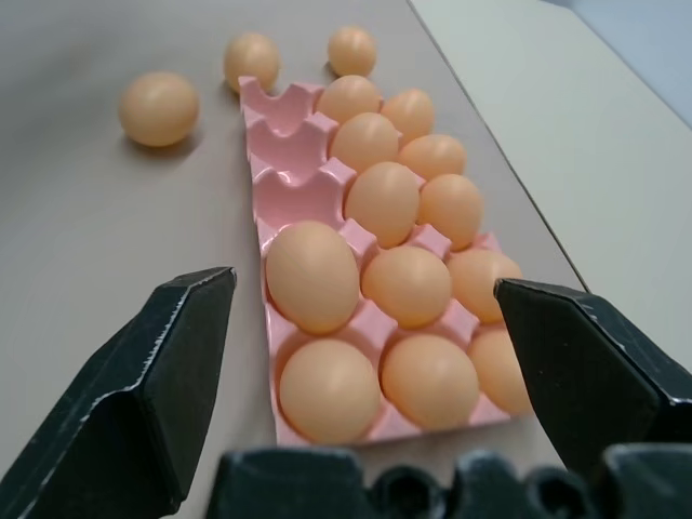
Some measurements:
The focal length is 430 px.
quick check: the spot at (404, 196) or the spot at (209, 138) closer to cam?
The spot at (404, 196).
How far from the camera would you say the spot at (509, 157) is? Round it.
About 14 in.
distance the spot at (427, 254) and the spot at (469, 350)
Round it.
About 2 in.
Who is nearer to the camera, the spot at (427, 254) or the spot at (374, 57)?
The spot at (427, 254).
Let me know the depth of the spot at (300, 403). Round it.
About 6 in.
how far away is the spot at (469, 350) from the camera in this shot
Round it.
About 8 in.
